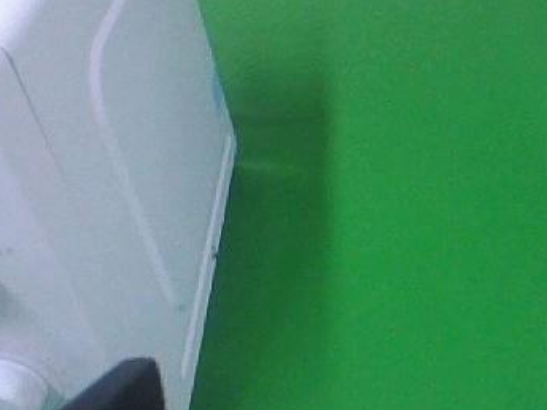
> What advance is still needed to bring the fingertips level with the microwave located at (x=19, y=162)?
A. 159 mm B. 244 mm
A
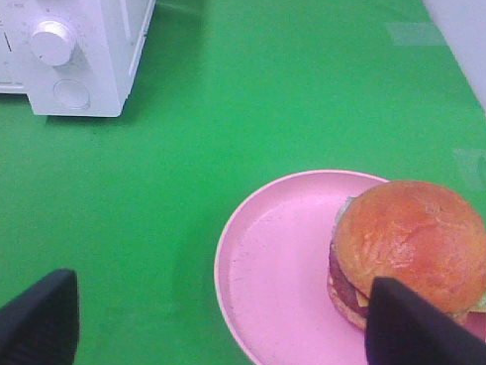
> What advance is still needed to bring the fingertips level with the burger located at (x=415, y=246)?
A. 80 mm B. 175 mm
B
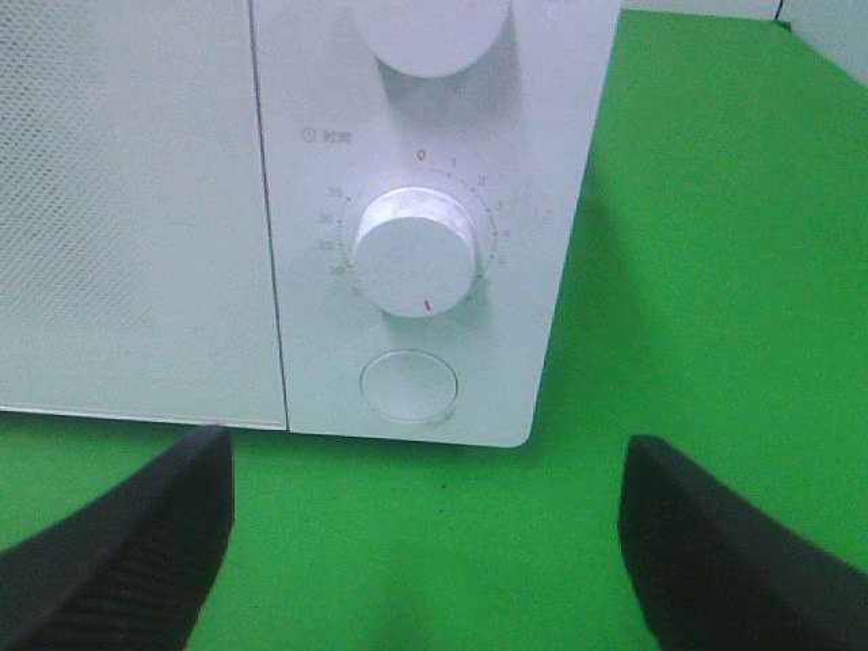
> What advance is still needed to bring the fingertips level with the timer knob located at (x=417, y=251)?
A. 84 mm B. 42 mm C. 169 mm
A
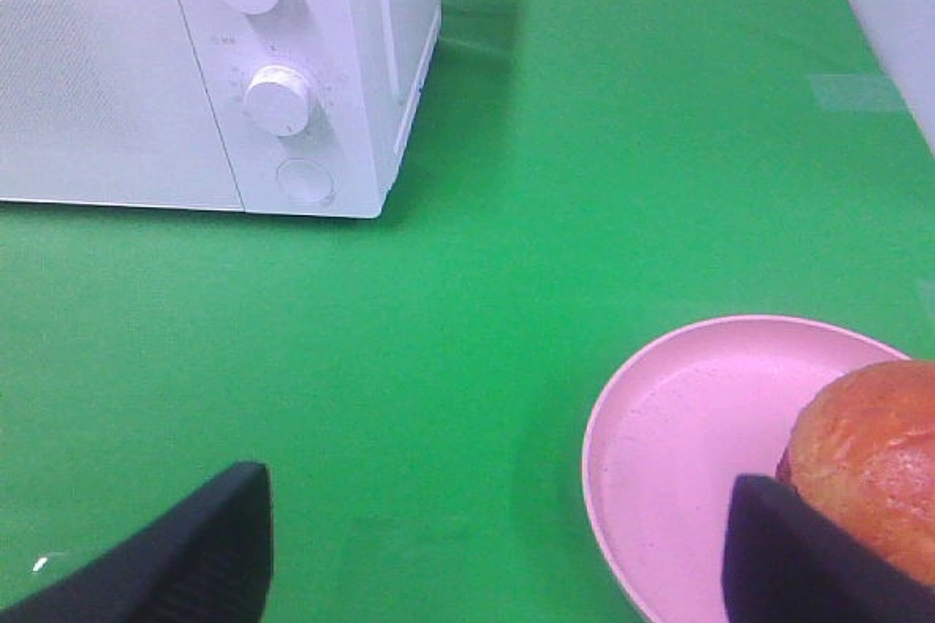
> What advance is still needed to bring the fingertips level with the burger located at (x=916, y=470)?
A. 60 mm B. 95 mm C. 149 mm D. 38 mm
C
